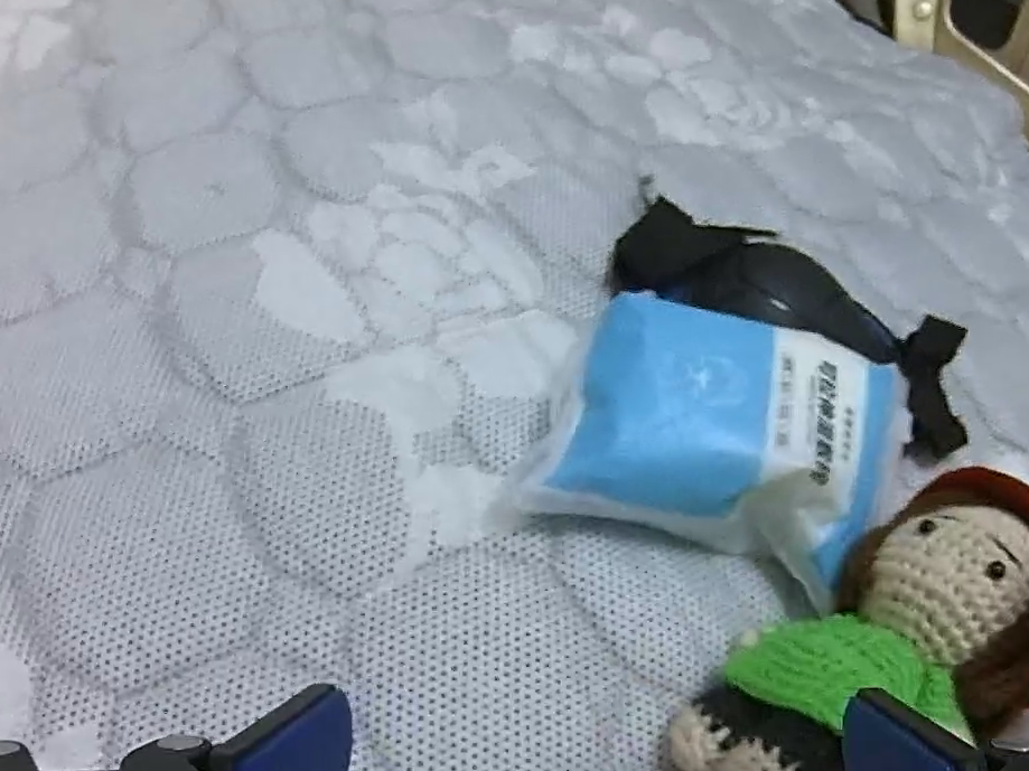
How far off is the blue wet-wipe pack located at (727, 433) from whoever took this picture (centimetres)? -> 23.2 centimetres
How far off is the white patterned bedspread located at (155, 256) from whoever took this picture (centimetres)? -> 26.2 centimetres
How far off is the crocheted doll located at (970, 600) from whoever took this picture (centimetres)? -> 21.2 centimetres
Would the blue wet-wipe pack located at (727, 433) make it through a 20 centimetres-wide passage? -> yes
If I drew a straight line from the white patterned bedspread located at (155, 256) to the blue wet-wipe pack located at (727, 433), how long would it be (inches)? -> 8.2 inches
